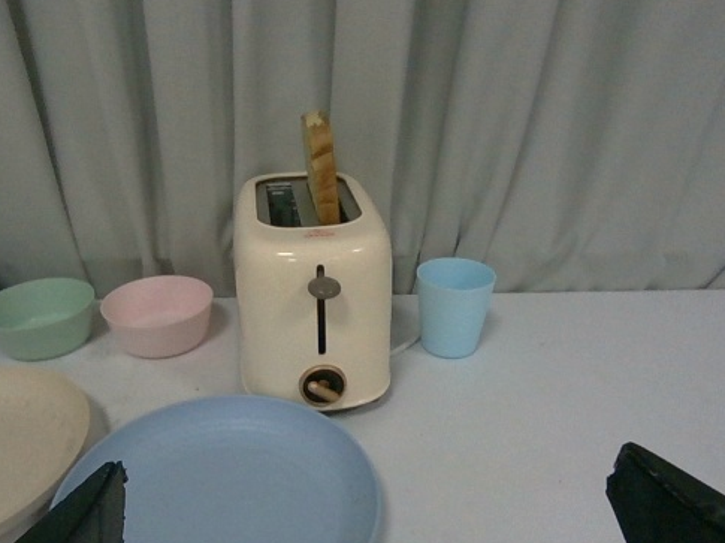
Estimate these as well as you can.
Moving the blue plate at <253, 497> which way, left or right, would make it less off-centre in the picture?
right
Tapping the blue plate at <253, 497> on its left edge sends it which way, toward the centre or away from the centre of the image?
toward the centre
